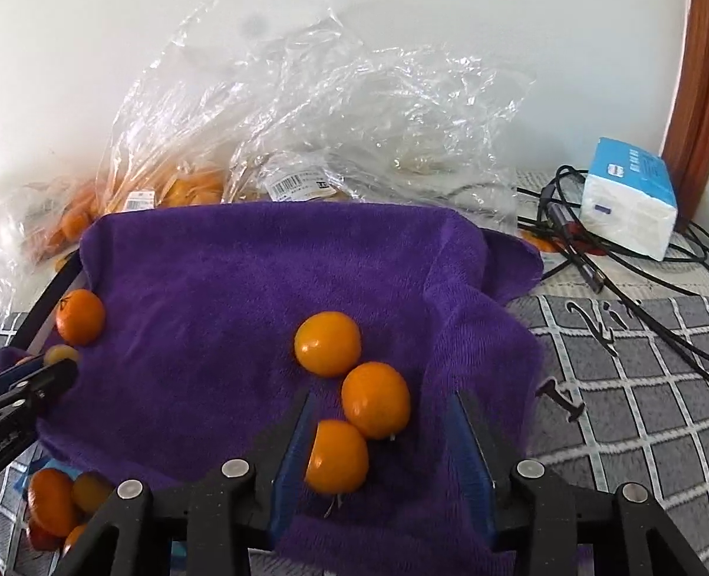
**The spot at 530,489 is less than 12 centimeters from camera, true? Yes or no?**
Yes

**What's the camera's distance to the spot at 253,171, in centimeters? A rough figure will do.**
30

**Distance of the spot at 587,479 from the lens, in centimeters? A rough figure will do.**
13

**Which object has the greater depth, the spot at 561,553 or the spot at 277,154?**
spot at 277,154

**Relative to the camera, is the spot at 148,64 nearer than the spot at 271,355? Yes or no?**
No

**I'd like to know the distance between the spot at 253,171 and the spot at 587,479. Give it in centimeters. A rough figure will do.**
32

